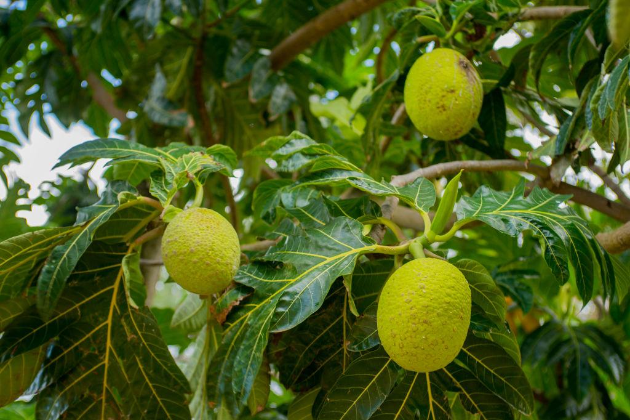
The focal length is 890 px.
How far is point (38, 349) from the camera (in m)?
1.578
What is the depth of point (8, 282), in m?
1.534
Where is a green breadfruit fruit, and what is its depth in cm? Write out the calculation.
Pixel: (424, 315)
Edges: (414, 370), (434, 259)
Span in pixels = √((434 - 414)² + (370 - 259)²) = 113 px
True span ≈ 16.5 cm
Distance from the camera = focal length × true span / span in pixels = 890 × 16.5 / 113 = 130.0 cm
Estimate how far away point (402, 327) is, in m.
1.300
